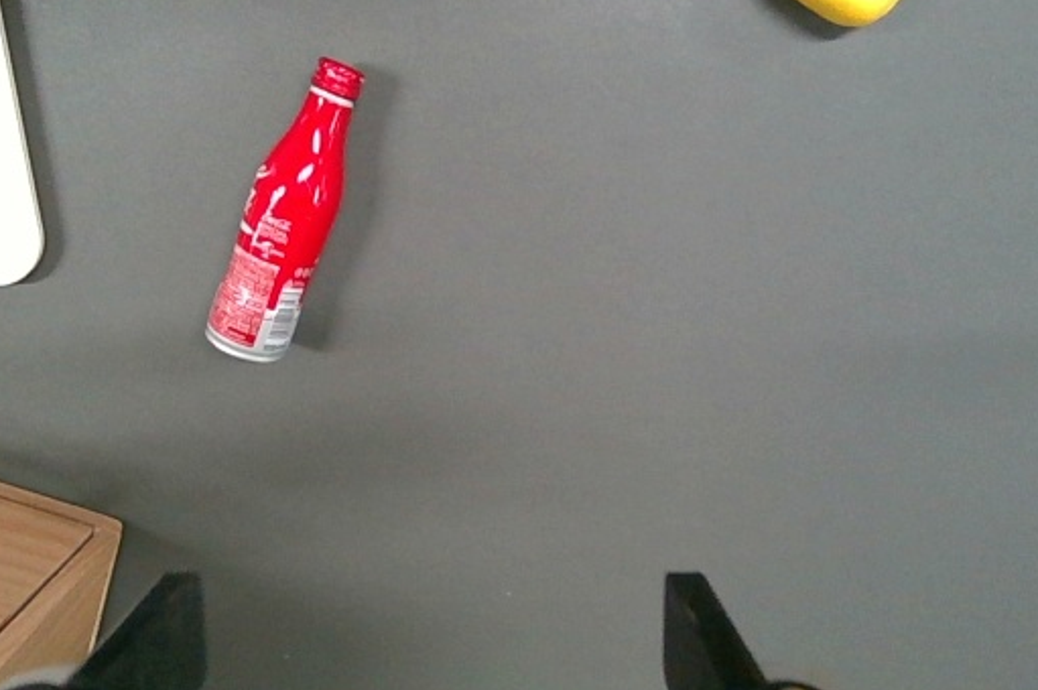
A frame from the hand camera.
<question>How wide is the coke bottle near (295, 195) from the gripper's point of view?</question>
<answer>1.9 inches</answer>
<question>Longest visible extent of the coke bottle near (295, 195)?</question>
<answer>7.3 inches</answer>
